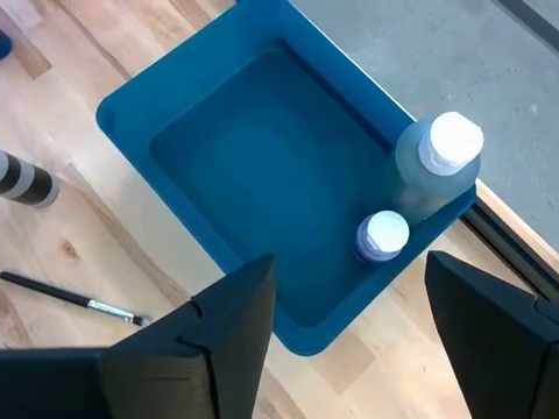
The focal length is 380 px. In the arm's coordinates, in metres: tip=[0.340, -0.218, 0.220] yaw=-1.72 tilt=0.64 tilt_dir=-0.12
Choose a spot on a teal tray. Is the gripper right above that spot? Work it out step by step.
Teal tray: at (245, 175)
Where the gripper would land: (341, 301)
Offset right in the image: about -0.089 m
Offset up in the image: about 0.113 m
Image right, in the arm's axes = (cos(yaw), sin(yaw)) = (cos(-1.72), sin(-1.72)) = (-0.149, -0.989)
Image up, in the arm's axes = (-sin(yaw), cos(yaw)) = (0.989, -0.149)
Move = offset right * image right + offset up * image up = -0.089 * (-0.149, -0.989) + 0.113 * (0.989, -0.149) = (0.125, 0.071) m
New position = tip + move = (0.340, -0.218) + (0.125, 0.071) = (0.465, -0.147) m
Distance to move = sqrt(0.125^2 + 0.071^2) = 0.144 m
Lined up (within 0.02 m)? 0.144 >= 0.02, so no
